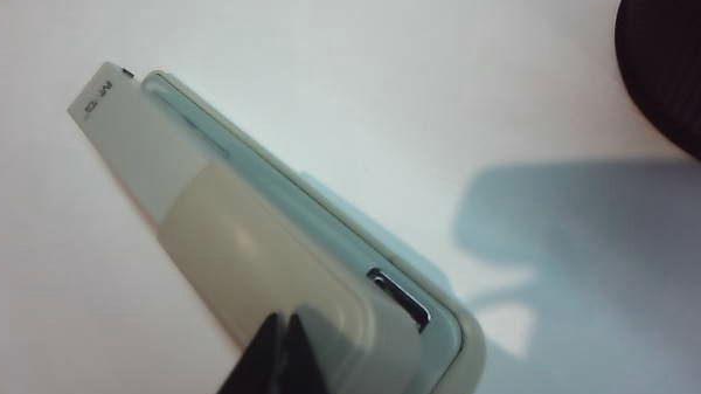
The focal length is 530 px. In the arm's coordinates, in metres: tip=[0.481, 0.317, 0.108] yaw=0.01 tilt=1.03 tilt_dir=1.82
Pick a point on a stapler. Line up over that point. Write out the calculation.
Stapler: at (264, 244)
Where the gripper would land: (305, 330)
Offset right in the picture ≈ -0.011 m
Offset up in the picture ≈ 0.017 m
Picture right, in the arm's axes = (cos(yaw), sin(yaw)) = (cos(0.01), sin(0.01)) = (1.000, 0.010)
Picture up, in the arm's axes = (-sin(yaw), cos(yaw)) = (-0.010, 1.000)
Move = offset right × picture right + offset up × picture up = -0.011 × (1.000, 0.010) + 0.017 × (-0.010, 1.000) = (-0.011, 0.017) m
Goal = tip + move = (0.481, 0.317) + (-0.011, 0.017) = (0.470, 0.334) m
Distance to move = √((-0.011)² + 0.017²) = 0.02025 m
Lined up already (within 0.02 m)? 0.02025 ≥ 0.02, so no
